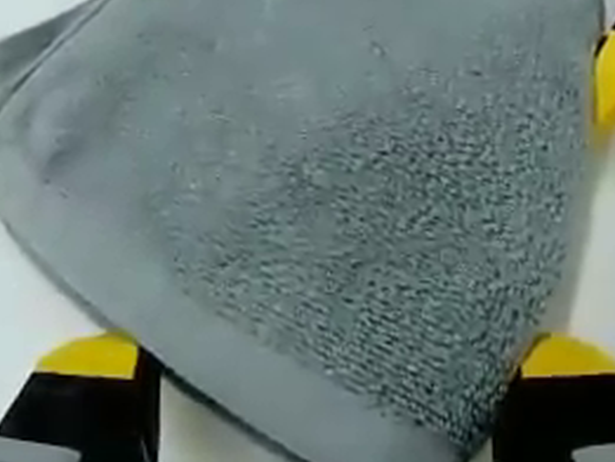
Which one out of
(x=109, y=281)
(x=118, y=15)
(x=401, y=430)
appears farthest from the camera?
(x=118, y=15)

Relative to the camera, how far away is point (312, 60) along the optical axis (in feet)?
0.440

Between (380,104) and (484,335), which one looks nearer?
(484,335)

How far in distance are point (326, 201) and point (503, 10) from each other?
0.271 ft

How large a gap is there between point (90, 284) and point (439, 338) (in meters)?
0.084

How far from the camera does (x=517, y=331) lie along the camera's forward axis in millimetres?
100

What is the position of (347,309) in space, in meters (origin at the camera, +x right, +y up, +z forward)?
(0.008, -0.017, 0.105)

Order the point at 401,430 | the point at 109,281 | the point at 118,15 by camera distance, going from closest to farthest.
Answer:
the point at 401,430, the point at 109,281, the point at 118,15

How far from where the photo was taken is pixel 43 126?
134mm

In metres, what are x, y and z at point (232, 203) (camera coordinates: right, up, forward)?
(-0.018, 0.006, 0.118)

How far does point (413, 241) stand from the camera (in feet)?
0.361

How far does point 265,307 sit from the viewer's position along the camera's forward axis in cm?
10.7

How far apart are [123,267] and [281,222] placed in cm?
4.0

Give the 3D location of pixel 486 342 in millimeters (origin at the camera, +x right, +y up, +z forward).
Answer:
(36, -25, 99)

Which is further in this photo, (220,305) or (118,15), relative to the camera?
(118,15)

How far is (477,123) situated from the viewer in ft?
0.396

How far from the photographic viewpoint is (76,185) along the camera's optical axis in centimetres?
12.6

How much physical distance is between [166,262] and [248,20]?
78 millimetres

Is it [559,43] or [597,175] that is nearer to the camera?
[559,43]

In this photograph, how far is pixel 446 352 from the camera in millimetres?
99

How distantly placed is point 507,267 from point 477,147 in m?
0.032

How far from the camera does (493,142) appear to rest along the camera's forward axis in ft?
0.388

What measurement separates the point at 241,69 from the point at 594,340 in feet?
0.424
